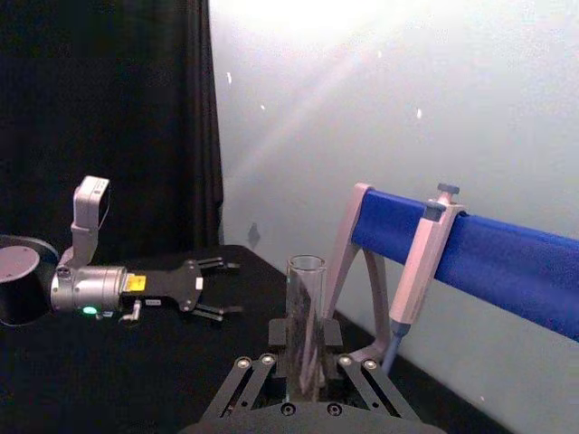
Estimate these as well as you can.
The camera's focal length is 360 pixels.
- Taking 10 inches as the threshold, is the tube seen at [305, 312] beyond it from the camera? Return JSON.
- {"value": false}
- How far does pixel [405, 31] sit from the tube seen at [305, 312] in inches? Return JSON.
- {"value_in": 18.6}
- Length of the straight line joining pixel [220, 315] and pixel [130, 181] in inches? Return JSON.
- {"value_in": 26.6}
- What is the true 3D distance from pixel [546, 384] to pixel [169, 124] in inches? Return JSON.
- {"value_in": 38.4}
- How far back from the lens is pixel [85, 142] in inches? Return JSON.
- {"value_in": 35.2}
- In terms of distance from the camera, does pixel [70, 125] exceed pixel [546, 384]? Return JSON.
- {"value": true}
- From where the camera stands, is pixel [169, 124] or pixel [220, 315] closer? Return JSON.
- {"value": "pixel [220, 315]"}
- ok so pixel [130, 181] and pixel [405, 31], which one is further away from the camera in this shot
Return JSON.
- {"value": "pixel [130, 181]"}
